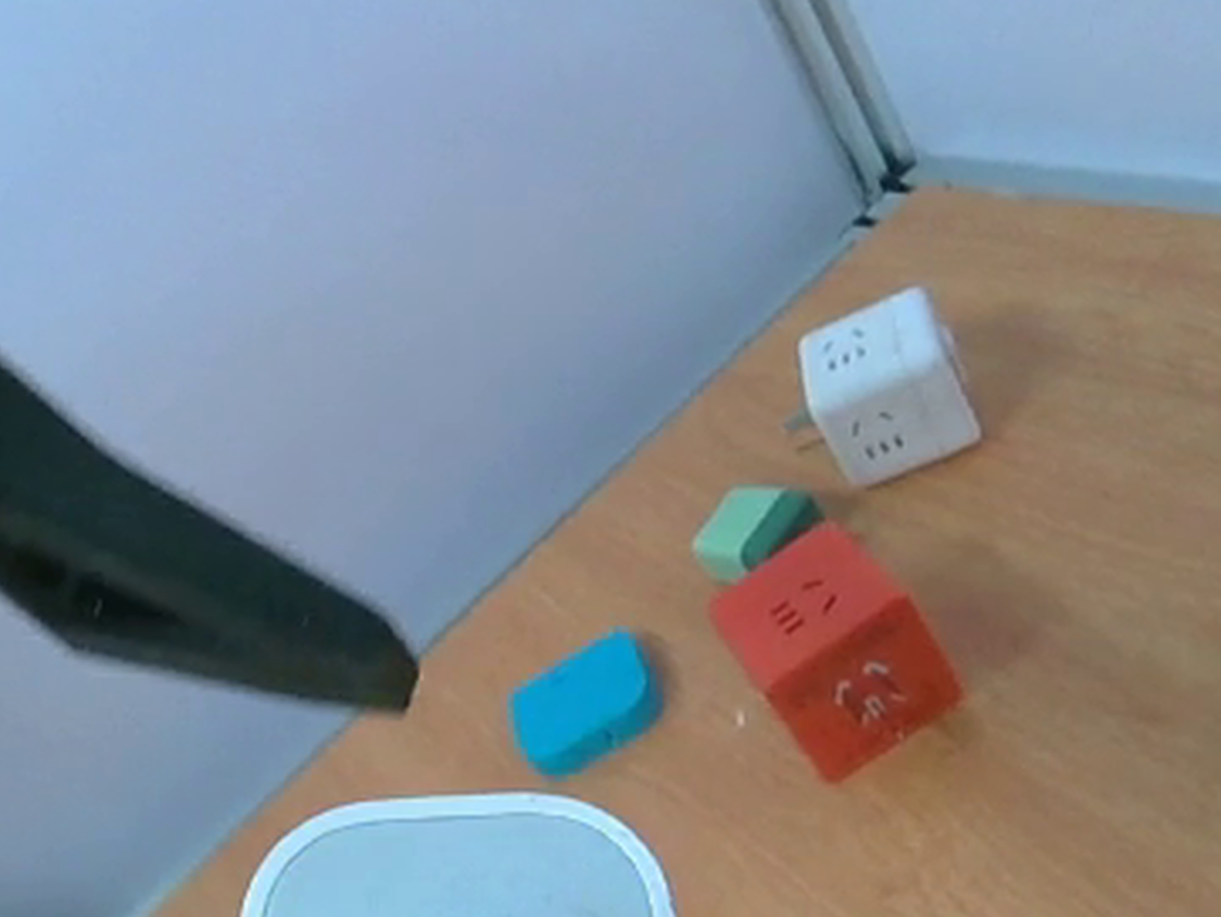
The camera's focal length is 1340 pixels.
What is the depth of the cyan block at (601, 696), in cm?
59.1
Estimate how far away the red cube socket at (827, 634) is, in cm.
48.7
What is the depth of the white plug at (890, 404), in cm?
57.5
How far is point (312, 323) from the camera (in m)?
0.694
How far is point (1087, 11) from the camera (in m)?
0.597
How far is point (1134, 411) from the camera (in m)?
0.525
